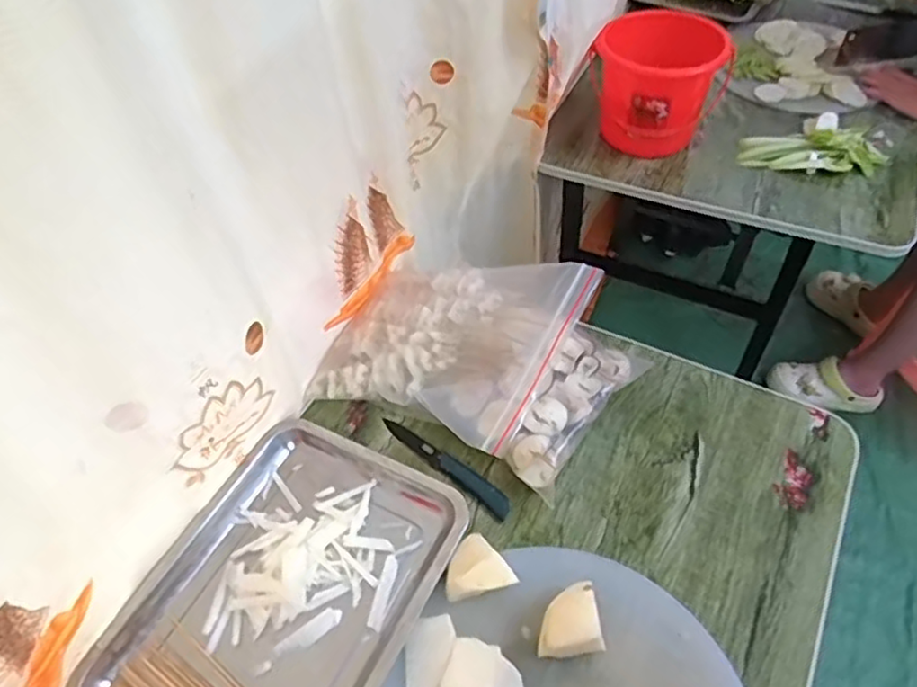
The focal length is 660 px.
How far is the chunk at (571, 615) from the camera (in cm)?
61.4
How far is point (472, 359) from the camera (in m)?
0.718
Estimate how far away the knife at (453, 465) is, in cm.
75.4
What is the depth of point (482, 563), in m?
0.626
